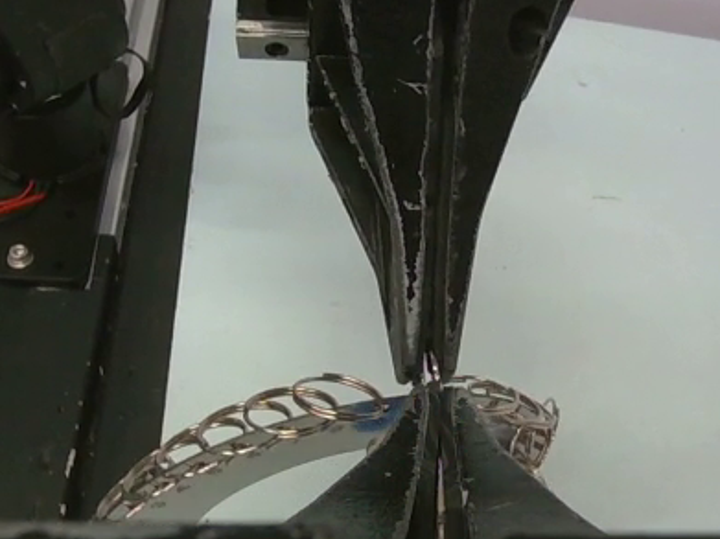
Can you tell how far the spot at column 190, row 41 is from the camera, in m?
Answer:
Around 0.616 meters.
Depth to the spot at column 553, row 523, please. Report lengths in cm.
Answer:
Roughly 7.4 centimeters from the viewpoint.
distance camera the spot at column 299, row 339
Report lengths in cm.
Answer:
The spot at column 299, row 339 sits about 45.1 centimeters away.
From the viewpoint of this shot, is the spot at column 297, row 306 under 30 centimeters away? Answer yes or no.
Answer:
no
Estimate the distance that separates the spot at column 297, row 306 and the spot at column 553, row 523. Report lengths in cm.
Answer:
Just about 39.6 centimeters.
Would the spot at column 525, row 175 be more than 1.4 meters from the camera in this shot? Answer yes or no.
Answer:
no
